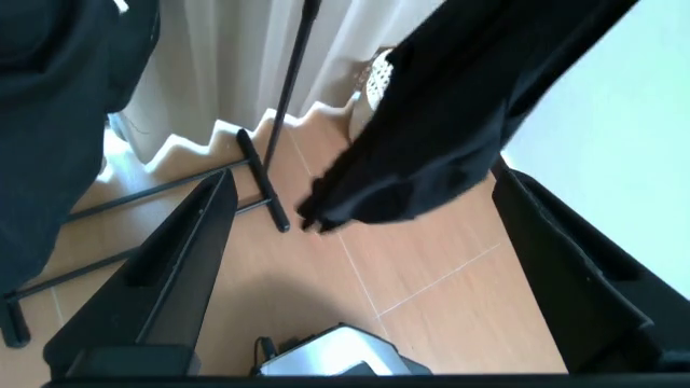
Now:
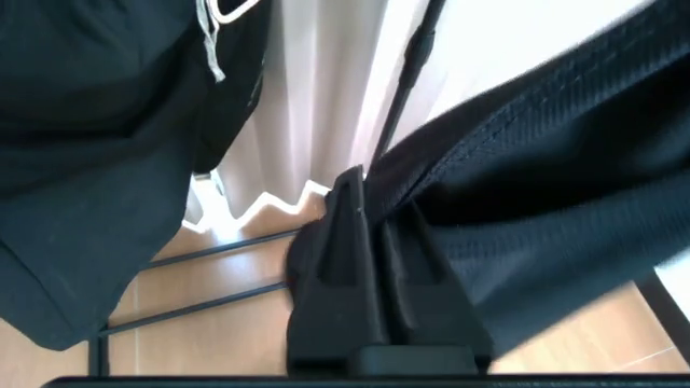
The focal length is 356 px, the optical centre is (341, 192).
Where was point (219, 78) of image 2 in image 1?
[122, 9]
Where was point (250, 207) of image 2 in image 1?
[159, 150]
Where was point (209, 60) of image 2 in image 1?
out of view
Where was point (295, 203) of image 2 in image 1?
[207, 143]
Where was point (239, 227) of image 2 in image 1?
[150, 173]
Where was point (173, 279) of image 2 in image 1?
[84, 234]
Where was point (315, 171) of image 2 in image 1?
[223, 111]
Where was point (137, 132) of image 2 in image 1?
[48, 67]
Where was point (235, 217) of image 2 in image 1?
[144, 162]
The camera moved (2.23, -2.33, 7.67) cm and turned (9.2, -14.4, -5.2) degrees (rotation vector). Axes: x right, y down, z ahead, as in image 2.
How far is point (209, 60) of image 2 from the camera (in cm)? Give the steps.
Same point in image 1: out of view, so can't triangulate
Depth by eye ~ 43.2 cm
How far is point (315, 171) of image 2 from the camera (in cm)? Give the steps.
Same point in image 1: (223, 111)
Lens distortion: small
With the camera's turn undone = (223, 111) rotated by (-9.2, 14.4, 5.2) degrees = (323, 166)
Parallax in x = 323 - 315 = 8 px, too small to triangulate
Depth by eye ~ 119.3 cm
